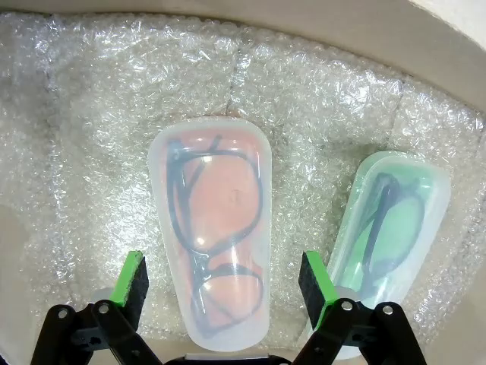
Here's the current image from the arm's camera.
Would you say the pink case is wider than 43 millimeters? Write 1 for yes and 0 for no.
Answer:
1
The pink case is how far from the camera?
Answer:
163 millimeters
